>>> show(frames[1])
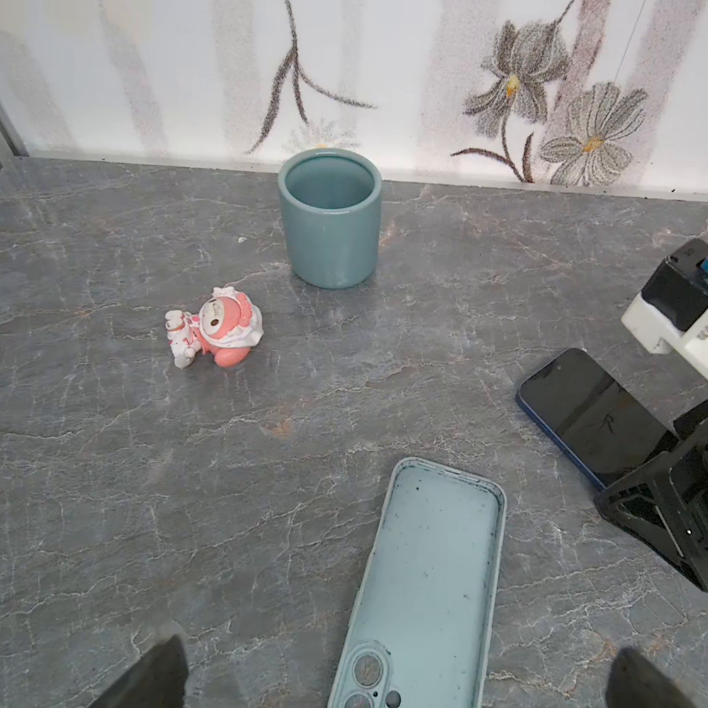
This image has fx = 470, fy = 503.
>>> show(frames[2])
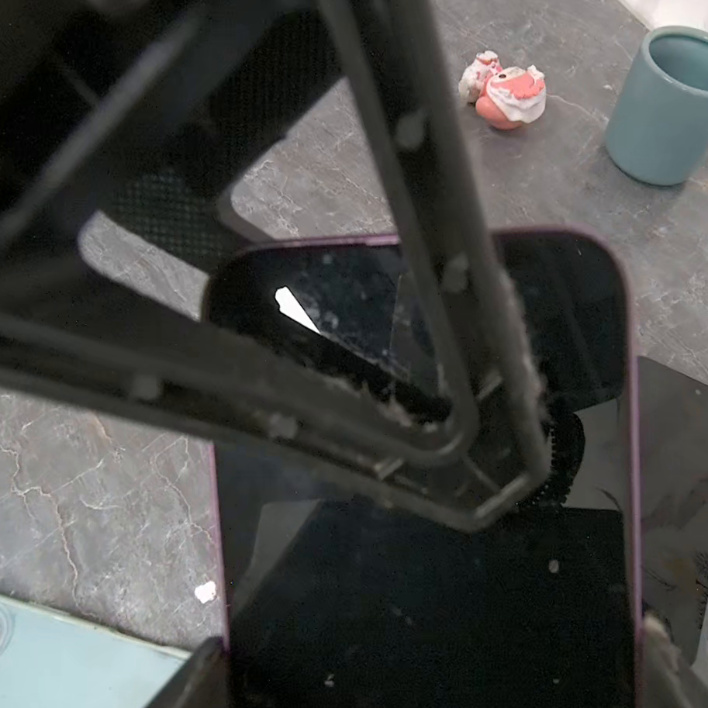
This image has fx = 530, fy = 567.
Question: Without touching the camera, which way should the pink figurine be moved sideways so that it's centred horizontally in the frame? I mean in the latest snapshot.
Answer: Left.

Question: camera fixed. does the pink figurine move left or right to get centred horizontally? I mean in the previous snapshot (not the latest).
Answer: Right.

